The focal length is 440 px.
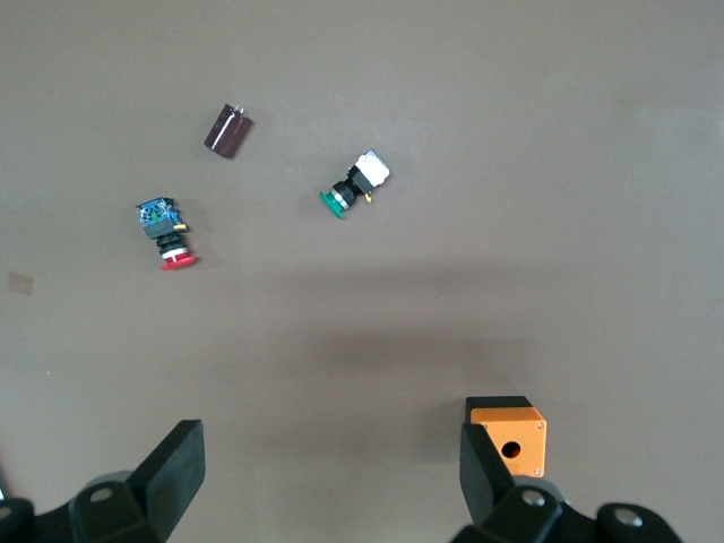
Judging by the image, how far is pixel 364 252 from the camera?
1.685ft

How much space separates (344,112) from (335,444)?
403 millimetres

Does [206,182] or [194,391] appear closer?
[206,182]

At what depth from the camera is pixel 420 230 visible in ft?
1.67

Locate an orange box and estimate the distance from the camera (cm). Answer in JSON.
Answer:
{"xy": [508, 436], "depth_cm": 48.9}

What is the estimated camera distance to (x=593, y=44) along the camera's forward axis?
0.47 m

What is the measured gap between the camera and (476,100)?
482 mm

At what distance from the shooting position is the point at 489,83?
479 mm

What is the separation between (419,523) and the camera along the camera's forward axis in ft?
1.89

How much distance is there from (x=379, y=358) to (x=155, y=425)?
30.0cm

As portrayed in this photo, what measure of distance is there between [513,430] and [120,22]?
2.046 feet

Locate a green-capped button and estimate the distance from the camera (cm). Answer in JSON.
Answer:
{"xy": [352, 186], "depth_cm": 48.1}

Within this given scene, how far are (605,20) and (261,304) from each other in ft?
1.63

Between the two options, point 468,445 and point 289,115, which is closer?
point 468,445

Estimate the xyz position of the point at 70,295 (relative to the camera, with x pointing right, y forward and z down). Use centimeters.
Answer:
(-35.7, 52.7, 2.7)

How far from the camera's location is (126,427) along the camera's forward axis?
55.5cm

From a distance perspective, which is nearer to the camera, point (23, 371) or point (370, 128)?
point (370, 128)

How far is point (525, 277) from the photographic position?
51.7 cm

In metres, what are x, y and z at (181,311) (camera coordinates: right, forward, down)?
(-0.222, 0.529, 0.047)

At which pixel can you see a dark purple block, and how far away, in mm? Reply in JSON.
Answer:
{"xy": [226, 130], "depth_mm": 469}
